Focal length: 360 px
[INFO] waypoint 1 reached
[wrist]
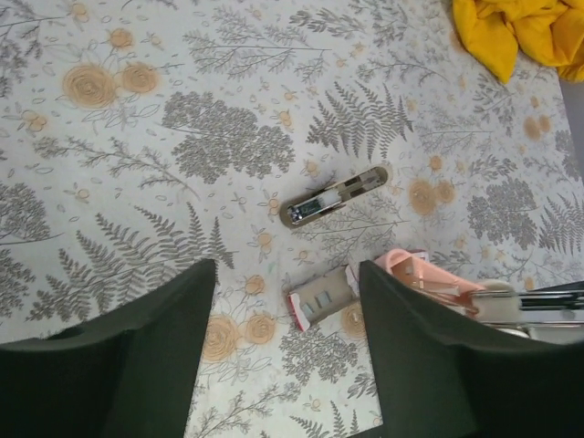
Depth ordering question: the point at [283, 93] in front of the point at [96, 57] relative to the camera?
No
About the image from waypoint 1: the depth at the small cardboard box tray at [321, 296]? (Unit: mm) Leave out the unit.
348
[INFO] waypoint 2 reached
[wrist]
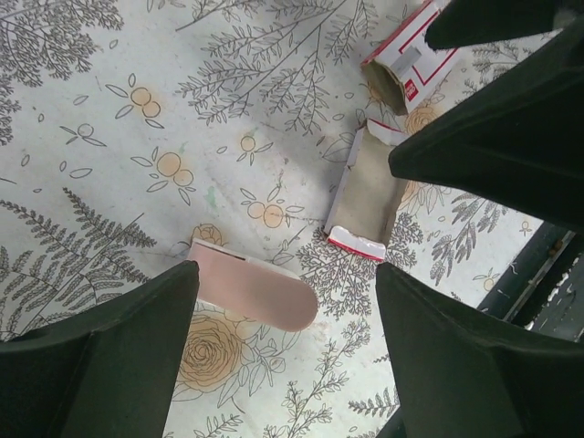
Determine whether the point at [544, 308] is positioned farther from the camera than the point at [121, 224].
Yes
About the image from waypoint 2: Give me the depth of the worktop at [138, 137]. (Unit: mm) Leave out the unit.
178
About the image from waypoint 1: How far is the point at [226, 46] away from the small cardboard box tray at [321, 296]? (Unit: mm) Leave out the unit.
267
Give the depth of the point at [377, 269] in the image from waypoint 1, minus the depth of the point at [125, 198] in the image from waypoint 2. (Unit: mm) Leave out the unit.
-44
